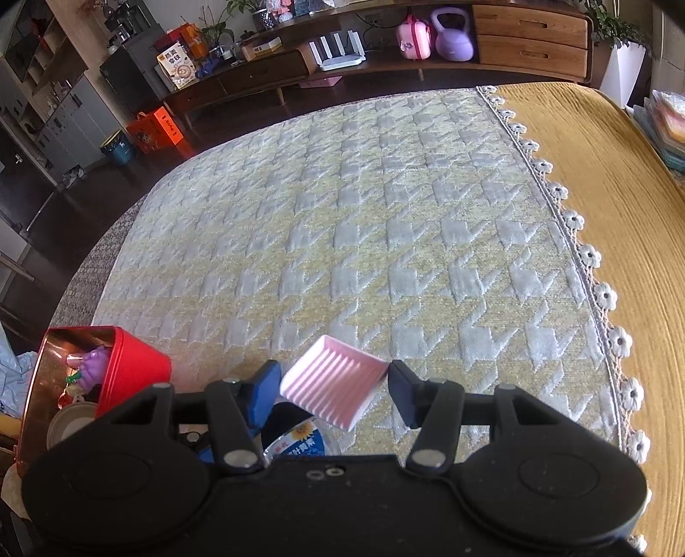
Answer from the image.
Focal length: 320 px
### what is distance of the spot at column 533, row 226 to the camera
Report lengths in cm.
Around 21.0 centimeters.

### I need the actual distance from the spot at column 533, row 167 to the quilted cover near column 364, row 240, not the on-screen one. Report lengths in cm.
Around 17.7 centimeters.

### What is the distance between the camera and the quilted cover near column 364, row 240? Report lengths in cm.
Around 25.2 centimeters.

